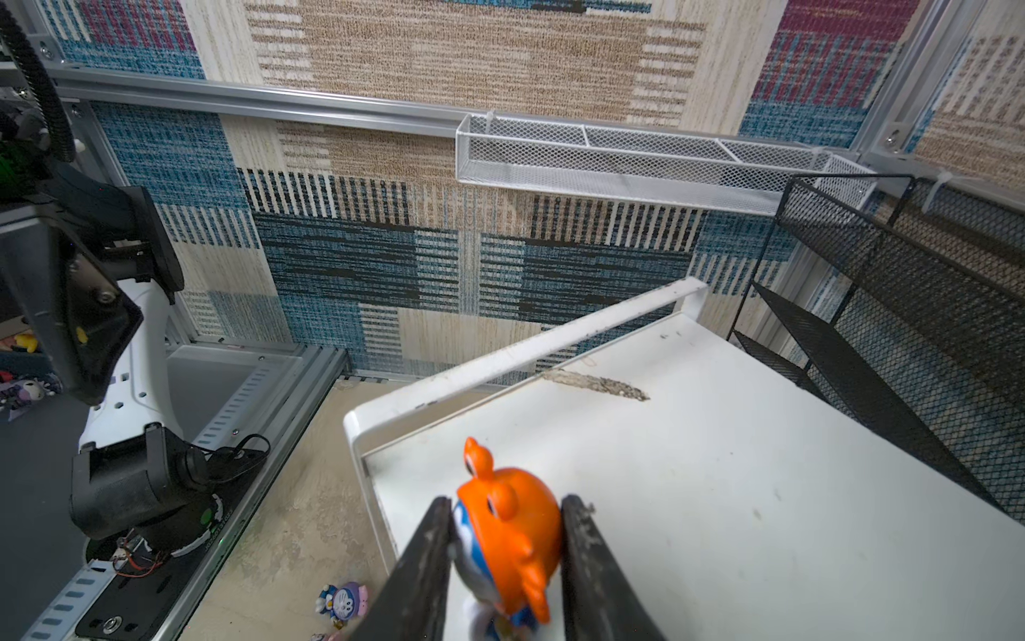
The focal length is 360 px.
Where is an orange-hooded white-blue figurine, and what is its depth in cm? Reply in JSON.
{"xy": [507, 515], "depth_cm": 7.7}
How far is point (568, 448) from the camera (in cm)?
14.6
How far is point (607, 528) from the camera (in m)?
0.123
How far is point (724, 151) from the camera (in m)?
0.434
